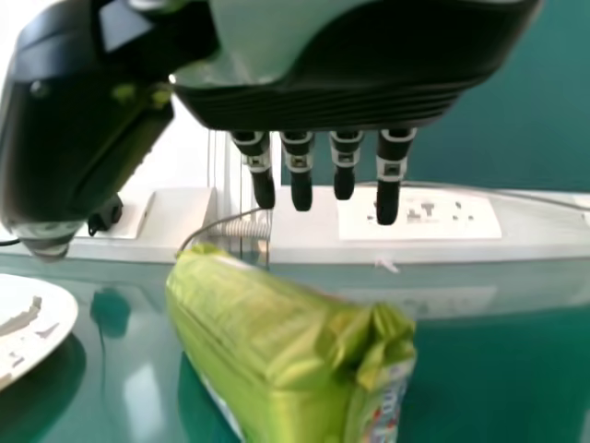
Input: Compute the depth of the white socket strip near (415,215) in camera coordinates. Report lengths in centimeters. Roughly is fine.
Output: Approximately 46 centimeters
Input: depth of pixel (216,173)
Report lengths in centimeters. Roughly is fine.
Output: Approximately 55 centimeters
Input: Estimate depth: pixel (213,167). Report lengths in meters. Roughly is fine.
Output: Approximately 0.55 meters
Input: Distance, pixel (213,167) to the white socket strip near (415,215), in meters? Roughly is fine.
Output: Approximately 0.32 meters
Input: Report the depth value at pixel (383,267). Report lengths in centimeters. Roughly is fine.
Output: Approximately 42 centimeters
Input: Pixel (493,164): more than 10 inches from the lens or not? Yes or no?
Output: Yes
